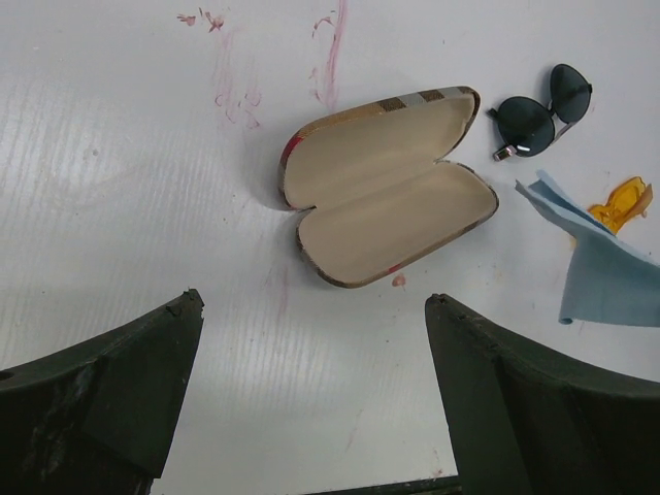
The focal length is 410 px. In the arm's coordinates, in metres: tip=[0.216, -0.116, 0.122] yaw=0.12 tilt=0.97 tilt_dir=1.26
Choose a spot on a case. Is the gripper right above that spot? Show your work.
Case: at (374, 185)
Going straight down, the gripper lands at: (228, 280)
Offset right in the picture ≈ 0.106 m
Offset up in the picture ≈ 0.064 m
Picture right, in the arm's axes = (cos(yaw), sin(yaw)) = (cos(0.12), sin(0.12)) = (0.993, 0.120)
Picture up, in the arm's axes = (-sin(yaw), cos(yaw)) = (-0.120, 0.993)
Move = offset right · picture right + offset up · picture up = 0.106 · (0.993, 0.120) + 0.064 · (-0.120, 0.993) = (0.098, 0.076) m
Goal = tip + move = (0.216, -0.116) + (0.098, 0.076) = (0.314, -0.040) m
Distance to move = √(0.098² + 0.076²) = 0.124 m
Lined up (within 0.02 m)? 0.124 ≥ 0.02, so no
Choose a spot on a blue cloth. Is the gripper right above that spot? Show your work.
Blue cloth: at (613, 281)
Going straight down, the gripper lands at: (228, 280)
Offset right in the picture ≈ 0.220 m
Offset up in the picture ≈ -0.003 m
Picture right, in the arm's axes = (cos(yaw), sin(yaw)) = (cos(0.12), sin(0.12)) = (0.993, 0.120)
Picture up, in the arm's axes = (-sin(yaw), cos(yaw)) = (-0.120, 0.993)
Move = offset right · picture right + offset up · picture up = 0.220 · (0.993, 0.120) + (-0.003) · (-0.120, 0.993) = (0.219, 0.023) m
Goal = tip + move = (0.216, -0.116) + (0.219, 0.023) = (0.435, -0.093) m
Distance to move = √(0.219² + 0.023²) = 0.220 m
Lined up (within 0.02 m)? 0.220 ≥ 0.02, so no
